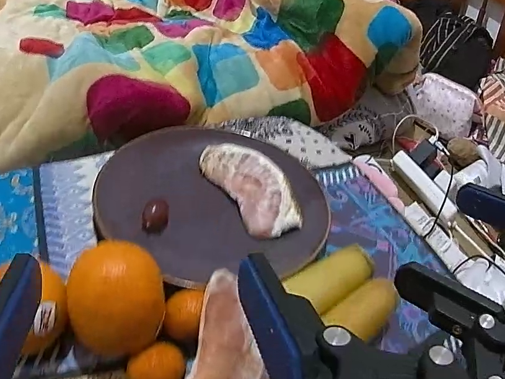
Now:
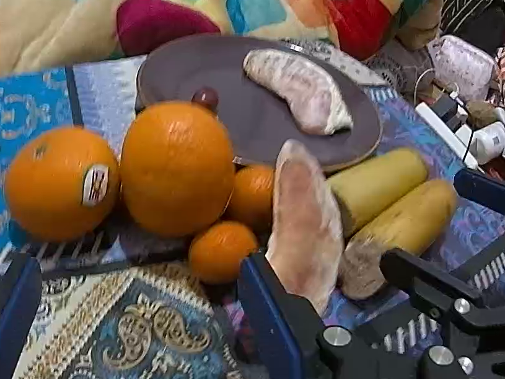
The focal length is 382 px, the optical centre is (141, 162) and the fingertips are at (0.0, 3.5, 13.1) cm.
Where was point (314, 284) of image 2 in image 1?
out of view
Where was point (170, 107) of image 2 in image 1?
[108, 247]
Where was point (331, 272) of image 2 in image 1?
out of view
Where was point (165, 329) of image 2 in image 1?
out of view
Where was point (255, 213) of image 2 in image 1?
[186, 333]
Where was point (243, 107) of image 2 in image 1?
[195, 213]
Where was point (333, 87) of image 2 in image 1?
[284, 185]
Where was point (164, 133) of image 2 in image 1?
[100, 275]
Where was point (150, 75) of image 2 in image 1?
[107, 184]
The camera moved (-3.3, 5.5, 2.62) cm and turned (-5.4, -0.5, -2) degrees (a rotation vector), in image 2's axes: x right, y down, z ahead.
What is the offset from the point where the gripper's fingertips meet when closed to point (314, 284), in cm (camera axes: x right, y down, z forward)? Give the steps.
Same point in image 1: out of view, so can't triangulate
Depth ≈ 15.4 cm
Right of the camera ≈ 7.8 cm
Down from the camera ≈ 5.5 cm
From the fingertips = (right, down, depth) − fingertips = (7.8, 5.5, 15.4) − (0.0, 3.5, 13.1) = (7.8, 2.0, 2.3) cm
Is that point where the fingertips would close? no
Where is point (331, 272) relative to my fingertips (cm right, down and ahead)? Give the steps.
Same point in image 1: out of view, so can't triangulate
Depth ≈ 15.9 cm
Right of the camera ≈ 9.0 cm
Down from the camera ≈ 5.2 cm
From the fingertips = (right, down, depth) − fingertips = (9.0, 5.2, 15.9) − (0.0, 3.5, 13.1) = (9.0, 1.7, 2.8) cm
Is that point where the fingertips would close? no
